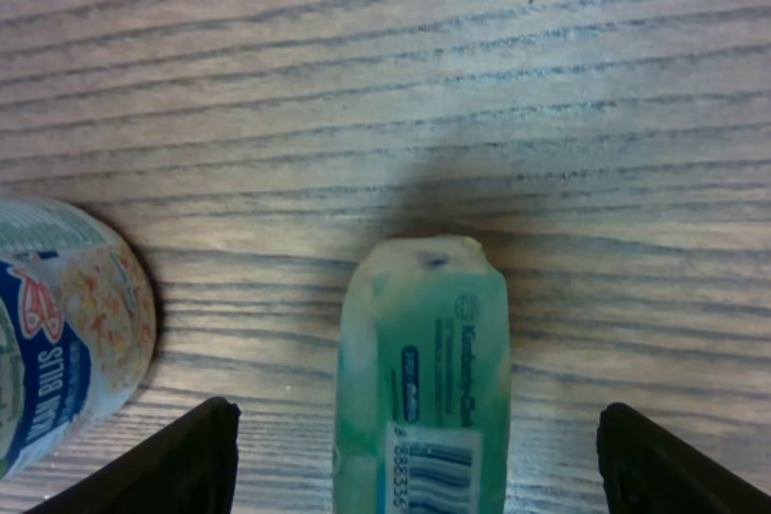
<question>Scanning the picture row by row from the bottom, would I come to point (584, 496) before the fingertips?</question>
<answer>Yes.</answer>
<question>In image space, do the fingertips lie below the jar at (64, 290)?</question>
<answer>Yes.</answer>
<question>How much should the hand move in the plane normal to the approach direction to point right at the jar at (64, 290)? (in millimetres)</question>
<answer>To line the gripper up with the jar at (64, 290) in its own frame, it should move 79 mm to the left and 23 mm up.</answer>
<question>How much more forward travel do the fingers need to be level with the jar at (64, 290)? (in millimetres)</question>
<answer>Approximately 15 mm.</answer>
